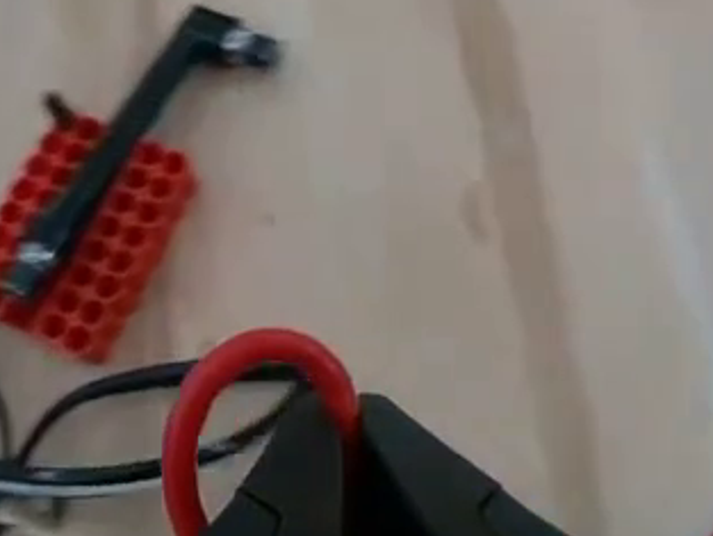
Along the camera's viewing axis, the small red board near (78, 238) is 19.6 cm out.
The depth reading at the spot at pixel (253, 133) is 22.5 cm.
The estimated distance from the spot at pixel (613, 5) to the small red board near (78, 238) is 17.5 cm.
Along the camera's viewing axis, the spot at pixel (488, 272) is 21.1 cm out.
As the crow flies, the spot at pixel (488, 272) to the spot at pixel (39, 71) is 15.6 cm.
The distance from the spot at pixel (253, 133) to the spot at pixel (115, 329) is 7.3 cm.
